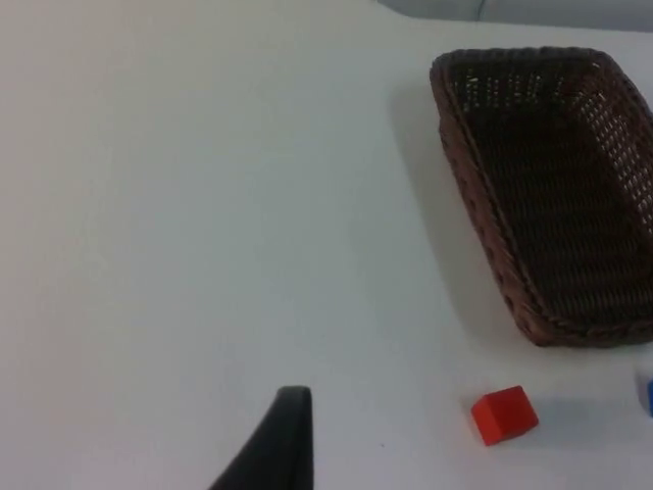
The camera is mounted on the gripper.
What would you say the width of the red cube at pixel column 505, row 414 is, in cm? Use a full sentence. A grasp on the red cube at pixel column 505, row 414 requires a jaw opening of about 4.0 cm.
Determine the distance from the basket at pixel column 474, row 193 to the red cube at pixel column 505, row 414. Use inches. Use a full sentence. distance from the basket at pixel column 474, row 193 to the red cube at pixel column 505, row 414 is roughly 7.3 in
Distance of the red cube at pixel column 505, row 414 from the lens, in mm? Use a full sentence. The distance between the lens and the red cube at pixel column 505, row 414 is 422 mm.
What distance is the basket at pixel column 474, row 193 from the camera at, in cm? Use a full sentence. In camera coordinates, the basket at pixel column 474, row 193 has a depth of 51.9 cm.
